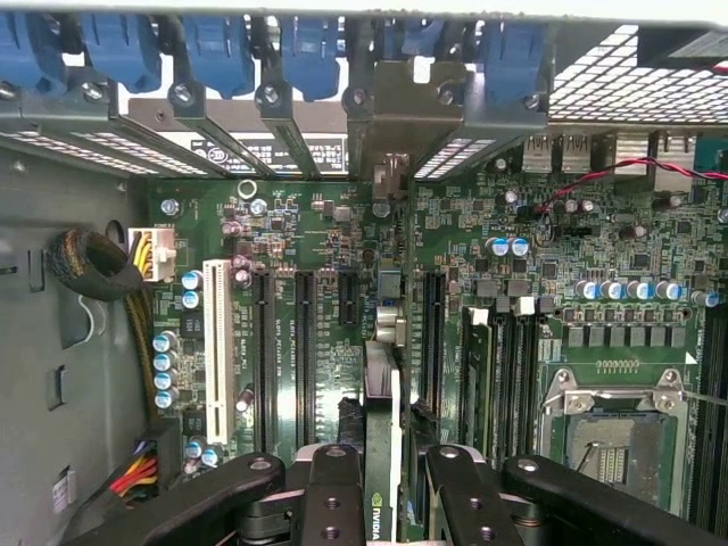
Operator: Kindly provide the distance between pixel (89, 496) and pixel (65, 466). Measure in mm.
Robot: 22 millimetres
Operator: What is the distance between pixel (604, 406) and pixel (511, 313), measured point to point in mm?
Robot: 70 millimetres
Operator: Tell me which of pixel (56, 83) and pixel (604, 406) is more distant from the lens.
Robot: pixel (604, 406)
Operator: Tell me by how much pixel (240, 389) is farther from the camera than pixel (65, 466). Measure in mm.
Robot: 54 millimetres
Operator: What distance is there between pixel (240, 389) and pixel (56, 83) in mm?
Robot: 155 millimetres
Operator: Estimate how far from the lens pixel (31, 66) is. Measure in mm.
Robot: 91 millimetres
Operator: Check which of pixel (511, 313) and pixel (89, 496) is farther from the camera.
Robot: pixel (511, 313)
